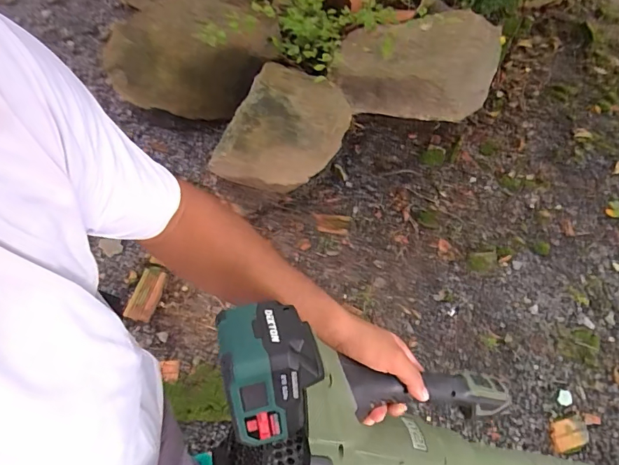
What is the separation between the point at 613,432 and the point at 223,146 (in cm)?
155.7

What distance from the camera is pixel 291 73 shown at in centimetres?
160.0

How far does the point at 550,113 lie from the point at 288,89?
4.354ft

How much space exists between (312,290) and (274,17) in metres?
1.618

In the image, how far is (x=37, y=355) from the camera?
0.288 metres

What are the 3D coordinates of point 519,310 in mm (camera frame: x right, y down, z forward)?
(744, 276, 1563)

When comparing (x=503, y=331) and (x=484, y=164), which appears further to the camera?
(x=484, y=164)

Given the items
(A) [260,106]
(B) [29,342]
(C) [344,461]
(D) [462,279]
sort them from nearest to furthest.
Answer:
1. (B) [29,342]
2. (C) [344,461]
3. (A) [260,106]
4. (D) [462,279]

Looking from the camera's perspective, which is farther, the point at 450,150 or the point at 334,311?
the point at 450,150

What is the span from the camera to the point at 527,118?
206.4 cm

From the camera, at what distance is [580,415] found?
139.1cm

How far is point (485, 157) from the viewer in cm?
191.5

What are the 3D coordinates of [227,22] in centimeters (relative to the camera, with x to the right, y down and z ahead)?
(-31.3, -79.8, 168.3)

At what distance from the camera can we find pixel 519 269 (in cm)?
163.9

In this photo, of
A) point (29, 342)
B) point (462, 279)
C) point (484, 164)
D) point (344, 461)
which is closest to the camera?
point (29, 342)

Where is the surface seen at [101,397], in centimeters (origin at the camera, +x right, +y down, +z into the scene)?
(-17.9, 14.2, 38.1)

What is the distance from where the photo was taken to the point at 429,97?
1.795 m

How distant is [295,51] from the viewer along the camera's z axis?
1.842 meters

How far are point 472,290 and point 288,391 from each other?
1.347m

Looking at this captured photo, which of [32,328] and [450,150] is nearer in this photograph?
[32,328]

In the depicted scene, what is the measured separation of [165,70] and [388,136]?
98.8cm

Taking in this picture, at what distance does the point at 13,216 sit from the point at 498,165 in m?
1.940

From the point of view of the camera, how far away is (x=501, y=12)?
2.252 m
